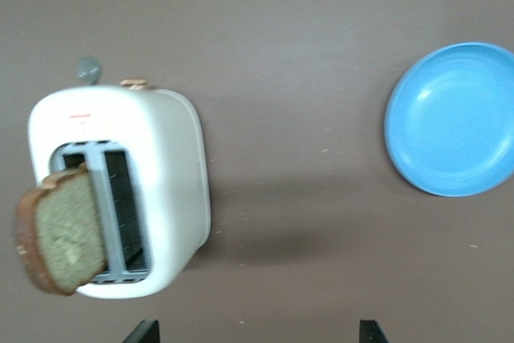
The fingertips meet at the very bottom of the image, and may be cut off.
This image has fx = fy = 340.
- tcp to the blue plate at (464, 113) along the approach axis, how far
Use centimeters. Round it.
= 30
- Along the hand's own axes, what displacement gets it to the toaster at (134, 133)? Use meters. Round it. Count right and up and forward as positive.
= (-0.13, 0.11, 0.16)
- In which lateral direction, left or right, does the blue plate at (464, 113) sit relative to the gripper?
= right
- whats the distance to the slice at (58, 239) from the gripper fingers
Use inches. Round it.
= 9
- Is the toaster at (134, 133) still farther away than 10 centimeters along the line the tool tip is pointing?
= Yes.
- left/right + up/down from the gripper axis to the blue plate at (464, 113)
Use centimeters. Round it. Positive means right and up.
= (26, 15)
